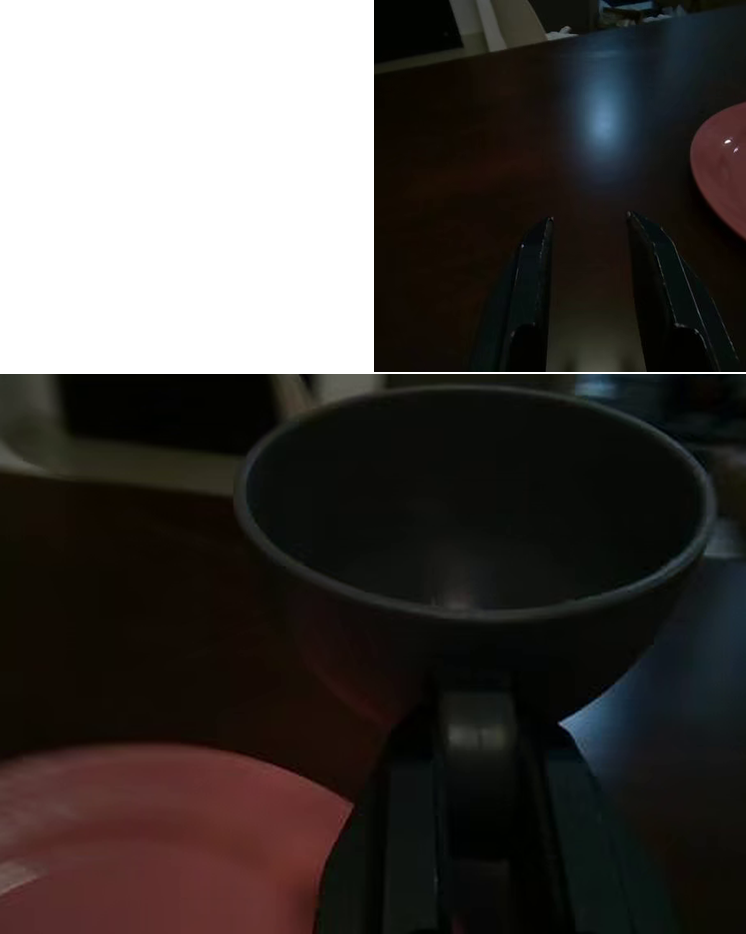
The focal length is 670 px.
Prompt: How much distance separates the camera from the bowl at [472, 548] (millimetres)?
Response: 173 mm.

Prompt: What is the distance between the camera and the spot at [482, 534] (millimetres)?
Response: I'd say 171 mm.

Prompt: Distance from camera to the spot at [684, 574]: does it exceed 80 mm? Yes or no?
Response: Yes.

